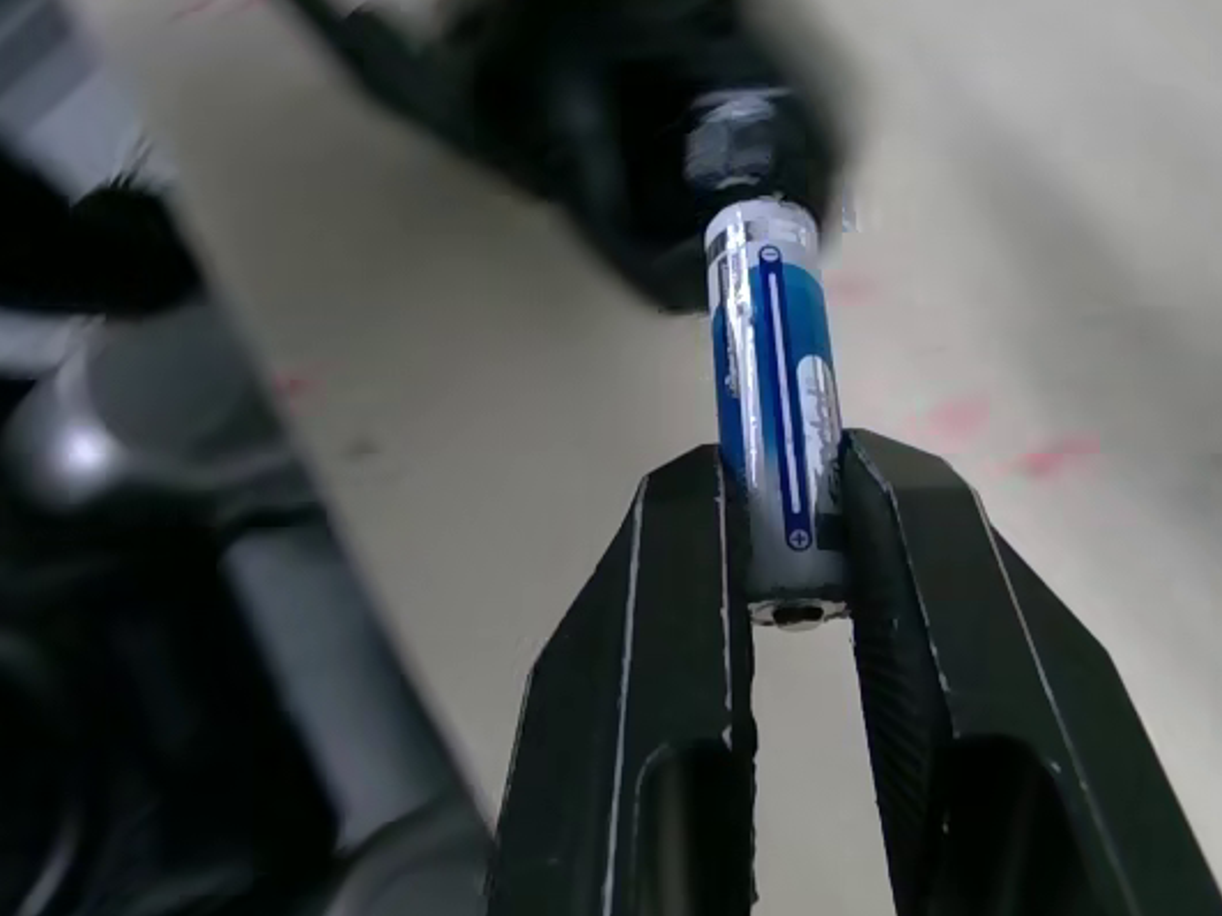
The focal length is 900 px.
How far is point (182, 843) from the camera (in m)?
0.284
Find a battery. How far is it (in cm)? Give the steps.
Pixel: (772, 380)
Opposite edges: (719, 413), (836, 403)
Span in the image = √((836 - 719)² + (413 - 403)²) = 117 px
True span ≈ 1.3 cm
Distance from the camera = focal length · true span / span in the image = 900 · 1.3 / 117 = 10.0 cm
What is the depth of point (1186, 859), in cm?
5.4
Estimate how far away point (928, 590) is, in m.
0.066
